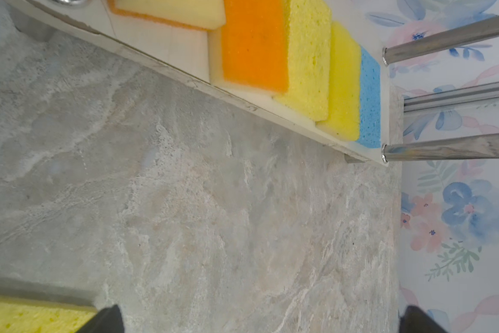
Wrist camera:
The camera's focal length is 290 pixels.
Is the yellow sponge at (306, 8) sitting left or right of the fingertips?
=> right
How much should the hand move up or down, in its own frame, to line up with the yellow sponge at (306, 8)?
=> up: 8.2 centimeters
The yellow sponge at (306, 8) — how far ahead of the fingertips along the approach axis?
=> approximately 25.3 centimeters
